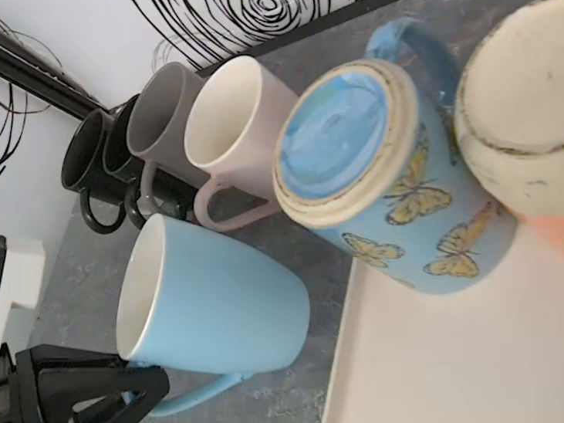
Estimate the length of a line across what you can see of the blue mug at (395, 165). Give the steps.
True size ≈ 13.1 cm
Edges: (322, 77), (485, 272)
Apparent size = sqrt((485 - 322)^2 + (272 - 77)^2) = 254 px
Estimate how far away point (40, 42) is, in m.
0.79
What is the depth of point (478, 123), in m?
0.21
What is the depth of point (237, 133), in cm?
39.0
